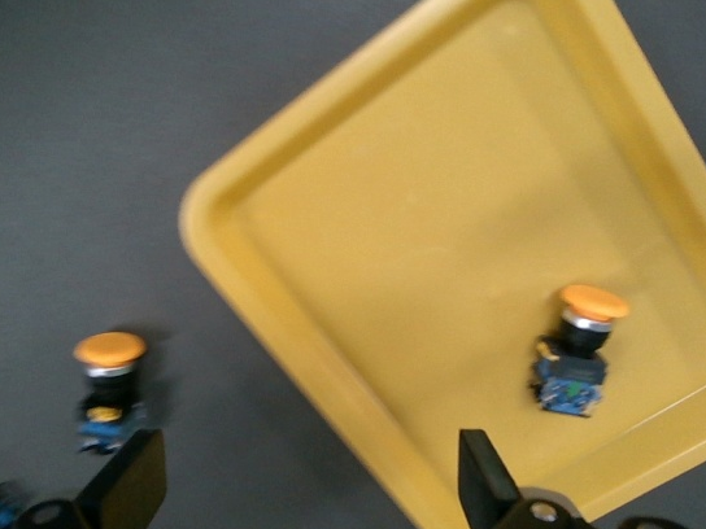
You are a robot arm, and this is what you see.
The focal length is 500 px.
**State how much farther from the camera the surface at (179, 498) is than the surface at (4, 62). (Unit: inches)**
about 3.1 in

**In this picture, how far from the camera is the yellow tray seen at (306, 348) (inches)?**
about 12.6 in

**8 in: is the surface at (290, 253) farther than that from the camera?**
yes

**How far is the surface at (238, 375) away from the surface at (77, 521) (inches)?**
about 10.0 in

